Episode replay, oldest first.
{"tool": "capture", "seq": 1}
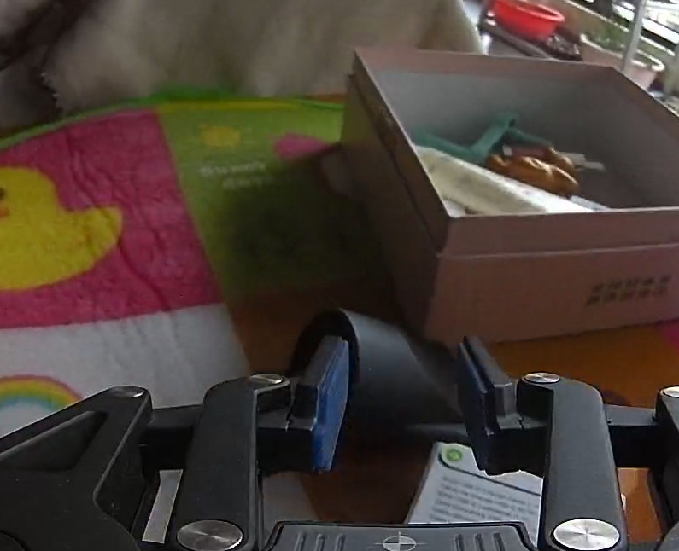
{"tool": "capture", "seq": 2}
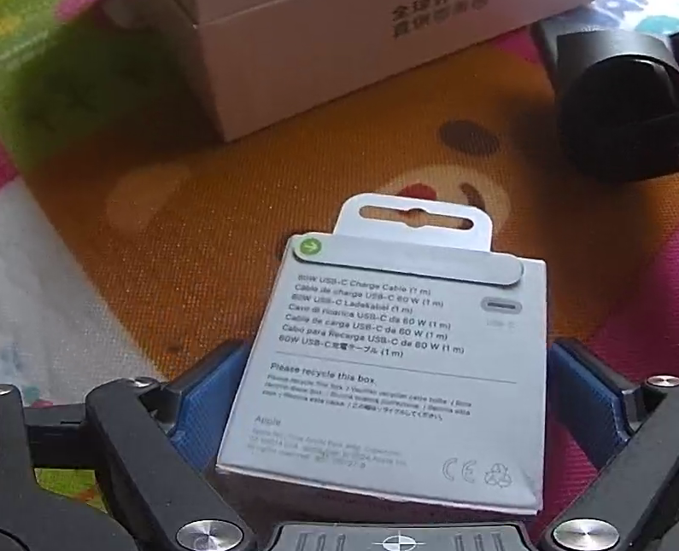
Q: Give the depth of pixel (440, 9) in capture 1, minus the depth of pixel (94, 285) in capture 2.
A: 29.2cm
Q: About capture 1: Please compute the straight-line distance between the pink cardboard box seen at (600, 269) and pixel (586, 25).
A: 249.8cm
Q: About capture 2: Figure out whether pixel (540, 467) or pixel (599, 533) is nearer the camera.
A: pixel (599, 533)
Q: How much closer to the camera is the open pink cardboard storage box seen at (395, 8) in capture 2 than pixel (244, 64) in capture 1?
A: 24.6cm
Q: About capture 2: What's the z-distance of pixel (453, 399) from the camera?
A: 12.5cm
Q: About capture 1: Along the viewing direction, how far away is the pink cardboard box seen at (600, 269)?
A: 26.4cm
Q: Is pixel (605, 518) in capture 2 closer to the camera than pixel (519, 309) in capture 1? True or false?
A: true
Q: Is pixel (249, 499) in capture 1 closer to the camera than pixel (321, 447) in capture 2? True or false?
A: true
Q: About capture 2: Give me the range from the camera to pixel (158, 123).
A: 25.0cm
